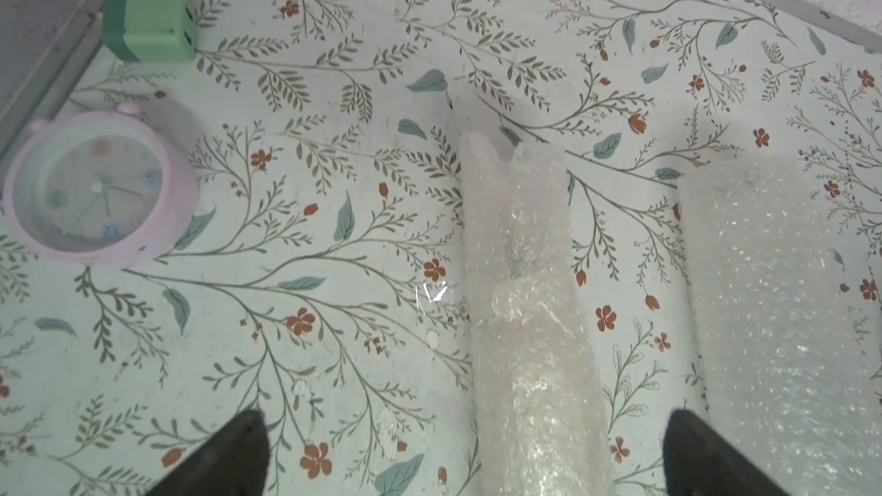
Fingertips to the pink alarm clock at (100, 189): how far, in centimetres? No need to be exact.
Approximately 26 cm.
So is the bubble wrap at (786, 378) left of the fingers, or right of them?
Hmm, right.
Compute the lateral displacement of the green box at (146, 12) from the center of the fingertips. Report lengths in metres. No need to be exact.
Roughly 0.21 m left.
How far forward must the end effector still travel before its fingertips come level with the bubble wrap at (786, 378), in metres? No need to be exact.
0.11 m along the approach axis.
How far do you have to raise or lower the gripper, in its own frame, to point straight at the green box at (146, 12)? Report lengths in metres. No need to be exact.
It's 0.06 m up in the gripper's frame.
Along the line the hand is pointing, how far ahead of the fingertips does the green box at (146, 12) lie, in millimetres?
Roughly 235 mm ahead of the tips.
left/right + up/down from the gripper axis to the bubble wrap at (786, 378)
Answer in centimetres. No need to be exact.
You'd move 18 cm right and 11 cm down.
